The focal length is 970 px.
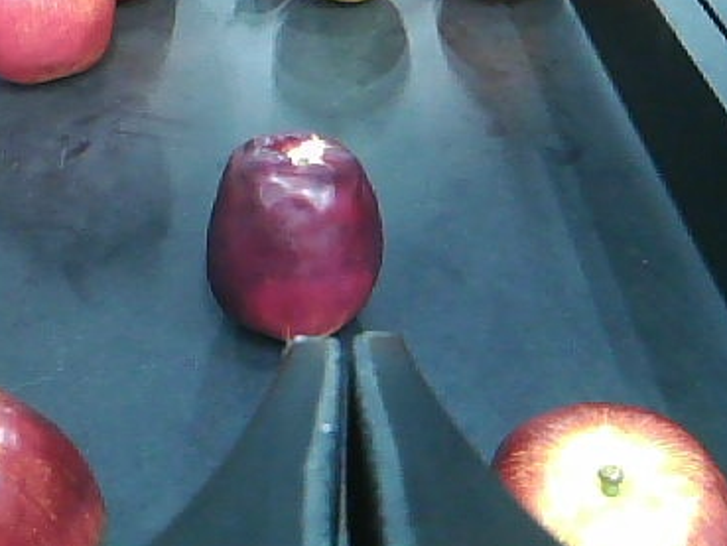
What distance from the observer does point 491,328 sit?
1.445ft

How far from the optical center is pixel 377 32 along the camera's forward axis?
632 mm

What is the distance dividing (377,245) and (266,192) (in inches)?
2.23

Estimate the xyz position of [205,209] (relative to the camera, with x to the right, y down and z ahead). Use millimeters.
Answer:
(-80, -32, 490)

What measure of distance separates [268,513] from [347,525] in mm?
44

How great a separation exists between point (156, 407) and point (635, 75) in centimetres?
33.6

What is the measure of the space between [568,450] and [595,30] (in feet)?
1.294

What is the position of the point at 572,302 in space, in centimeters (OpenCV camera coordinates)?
(9.6, 1.3, 45.4)

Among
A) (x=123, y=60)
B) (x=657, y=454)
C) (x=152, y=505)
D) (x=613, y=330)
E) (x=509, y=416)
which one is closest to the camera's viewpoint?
(x=657, y=454)

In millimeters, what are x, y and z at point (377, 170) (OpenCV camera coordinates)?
(7, -55, 522)

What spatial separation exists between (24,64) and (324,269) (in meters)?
0.257

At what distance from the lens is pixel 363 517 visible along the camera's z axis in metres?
0.101

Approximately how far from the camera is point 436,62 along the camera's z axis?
1.987 feet

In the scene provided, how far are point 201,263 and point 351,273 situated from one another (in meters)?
0.099

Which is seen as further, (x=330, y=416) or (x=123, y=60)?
(x=123, y=60)

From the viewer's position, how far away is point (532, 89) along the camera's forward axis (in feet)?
1.925

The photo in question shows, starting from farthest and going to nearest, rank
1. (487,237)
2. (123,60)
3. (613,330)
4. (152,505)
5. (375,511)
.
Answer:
(123,60), (487,237), (613,330), (152,505), (375,511)

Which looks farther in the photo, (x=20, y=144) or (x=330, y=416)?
(x=20, y=144)

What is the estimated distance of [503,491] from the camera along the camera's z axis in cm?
8.6

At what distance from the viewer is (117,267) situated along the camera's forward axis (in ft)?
1.496

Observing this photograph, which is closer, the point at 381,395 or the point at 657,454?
the point at 381,395

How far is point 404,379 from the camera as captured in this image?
0.106 m

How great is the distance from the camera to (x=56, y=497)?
295mm
